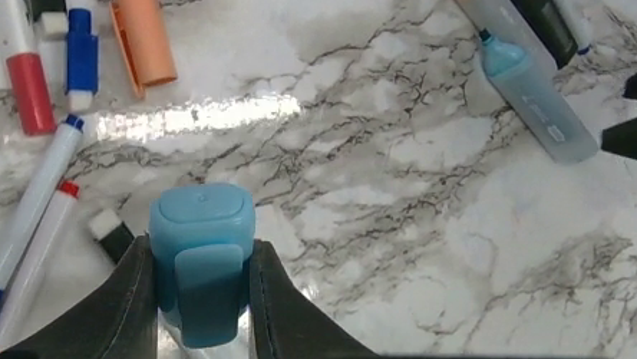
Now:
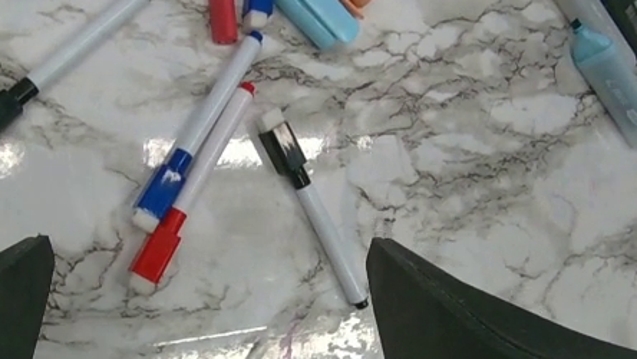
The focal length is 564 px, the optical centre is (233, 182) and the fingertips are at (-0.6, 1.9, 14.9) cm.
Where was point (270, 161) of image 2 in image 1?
[112, 268]
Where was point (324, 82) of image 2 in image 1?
[176, 157]
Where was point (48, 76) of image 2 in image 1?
out of view
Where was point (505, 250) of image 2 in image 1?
[416, 309]
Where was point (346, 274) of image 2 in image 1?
out of view
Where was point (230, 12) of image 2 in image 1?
[37, 97]
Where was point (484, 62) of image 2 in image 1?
[377, 95]
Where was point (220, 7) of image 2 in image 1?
[24, 92]
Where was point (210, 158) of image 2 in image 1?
[25, 284]
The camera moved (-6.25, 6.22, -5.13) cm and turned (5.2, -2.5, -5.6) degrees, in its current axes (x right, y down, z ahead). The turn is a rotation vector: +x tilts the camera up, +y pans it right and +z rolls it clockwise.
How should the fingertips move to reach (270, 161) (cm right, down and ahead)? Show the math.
In image 1: (112, 268)
Lens distortion: small
Without the rotation = (112, 268) rotated by (-5.2, 2.5, 5.6) degrees = (125, 309)
Shift in y = 309 − 161 = 148 px
Pixels from centre = 309 − 182 = 127 px
Depth = (focal length × move down − pixels from centre × move ahead) / shift = (564 × 6.22 − 127 × (-5.13)) / 148 = (3508.08 − (-651.51)) / 148 = 4159.59 / 148 = 28.1 cm
Right of the camera = (x − centre x) × depth / focal length = (270 − 233) × 28.1 / 564 = 1.8 cm
Down from the camera = (y − centre y) × depth / focal length = (161 − 182) × 28.1 / 564 = -1.0 cm
Offset = (right, down, depth) − fingertips = (1.8, -1.0, 28.1) − (-0.6, 1.9, 14.9) = (2.4, -2.9, 13.2) cm
Would the fingertips close on that exact spot? no
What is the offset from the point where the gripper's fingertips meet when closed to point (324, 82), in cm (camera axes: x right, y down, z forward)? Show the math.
In image 1: (176, 157)
Lens distortion: small
Without the rotation = (176, 157) rotated by (-5.2, 2.5, 5.6) degrees = (201, 204)
Shift in x = 201 − 324 = -123 px
Pixels from centre = 201 − 233 = -32 px
Depth = (focal length × move right − pixels from centre × move ahead) / shift = (564 × (-6.25) − (-32) × (-5.13)) / (-123) = (-3525 − 164.16) / (-123) = -3689.16 / (-123) = 30.0 cm
Right of the camera = (x − centre x) × depth / focal length = (324 − 233) × 30.0 / 564 = 4.8 cm
Down from the camera = (y − centre y) × depth / focal length = (82 − 182) × 30.0 / 564 = -5.3 cm
Offset = (right, down, depth) − fingertips = (4.8, -5.3, 30.0) − (-0.6, 1.9, 14.9) = (5.4, -7.2, 15.1) cm
Would the fingertips close on that exact spot? no
